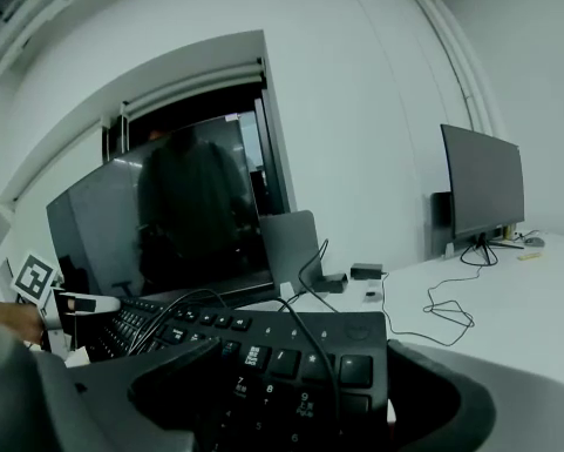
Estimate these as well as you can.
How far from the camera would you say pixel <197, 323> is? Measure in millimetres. Around 114 mm
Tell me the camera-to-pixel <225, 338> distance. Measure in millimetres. Around 99 mm
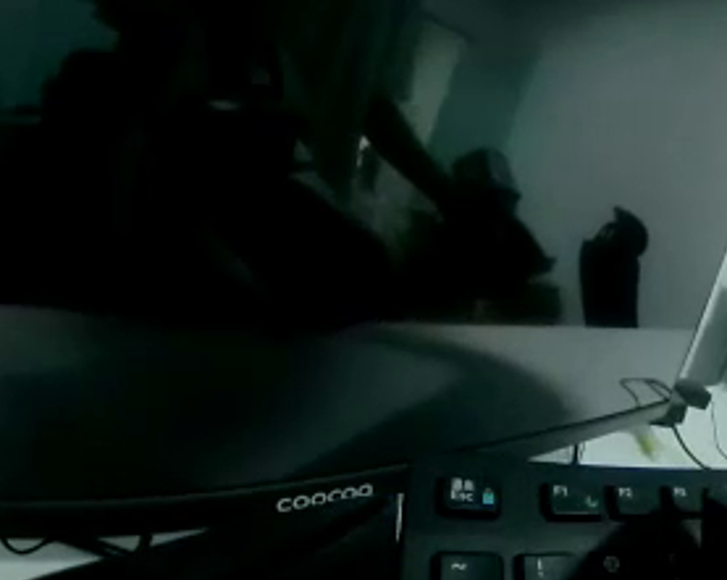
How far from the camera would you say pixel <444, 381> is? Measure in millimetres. Around 176 mm
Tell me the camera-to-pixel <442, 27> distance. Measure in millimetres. Around 123 mm
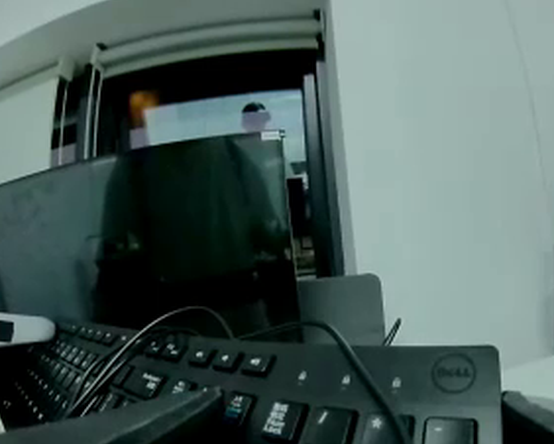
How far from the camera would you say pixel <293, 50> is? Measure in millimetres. Around 836 mm
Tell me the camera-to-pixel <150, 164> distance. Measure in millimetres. Around 389 mm
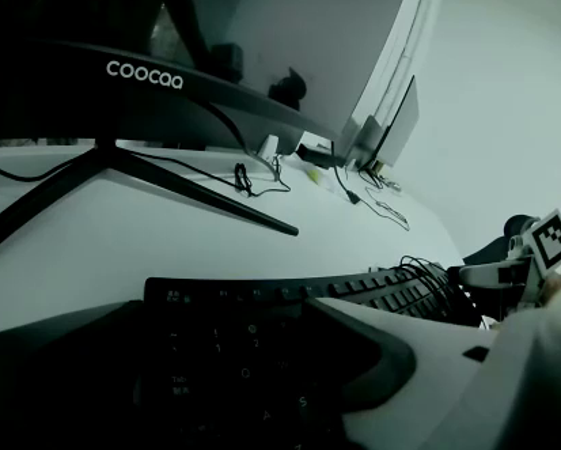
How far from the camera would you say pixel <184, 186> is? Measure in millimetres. Around 168 mm
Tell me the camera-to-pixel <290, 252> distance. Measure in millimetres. Around 205 mm
